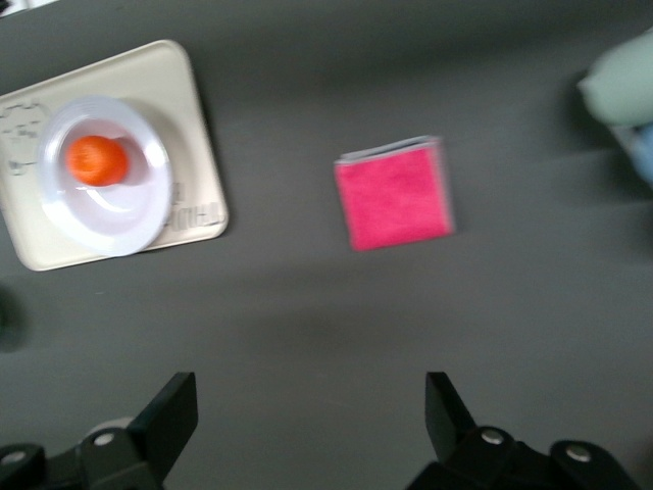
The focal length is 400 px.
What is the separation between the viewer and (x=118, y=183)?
0.578 metres

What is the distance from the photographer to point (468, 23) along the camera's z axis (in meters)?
0.435

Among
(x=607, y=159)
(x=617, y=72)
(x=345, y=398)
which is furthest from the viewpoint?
(x=345, y=398)

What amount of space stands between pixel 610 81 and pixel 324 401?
510 mm

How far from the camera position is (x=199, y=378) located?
2.046 feet

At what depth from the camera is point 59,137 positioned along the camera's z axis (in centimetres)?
58.3

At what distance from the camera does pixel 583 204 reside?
1.464 ft

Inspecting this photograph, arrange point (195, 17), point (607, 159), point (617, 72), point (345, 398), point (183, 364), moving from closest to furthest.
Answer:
point (617, 72)
point (607, 159)
point (195, 17)
point (345, 398)
point (183, 364)

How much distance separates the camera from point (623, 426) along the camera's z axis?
487 mm

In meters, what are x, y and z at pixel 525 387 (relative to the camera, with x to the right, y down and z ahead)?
(0.253, 0.182, 0.505)

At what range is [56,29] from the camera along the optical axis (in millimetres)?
555

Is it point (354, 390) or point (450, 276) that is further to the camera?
point (354, 390)

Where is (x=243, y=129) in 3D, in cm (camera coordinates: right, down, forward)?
(-11.4, -15.5, 52.0)

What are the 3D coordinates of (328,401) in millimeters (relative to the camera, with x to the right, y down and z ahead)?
(-3, 227, 578)

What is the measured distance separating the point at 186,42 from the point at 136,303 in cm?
39.3

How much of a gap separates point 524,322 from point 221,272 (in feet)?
1.353

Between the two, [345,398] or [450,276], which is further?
[345,398]

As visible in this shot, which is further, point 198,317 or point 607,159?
point 198,317

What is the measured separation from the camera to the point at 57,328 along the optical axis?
672 mm

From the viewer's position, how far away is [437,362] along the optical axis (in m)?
0.526

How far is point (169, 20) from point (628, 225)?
61.3 centimetres

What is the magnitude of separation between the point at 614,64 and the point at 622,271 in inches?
9.22

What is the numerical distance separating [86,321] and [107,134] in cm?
31.3
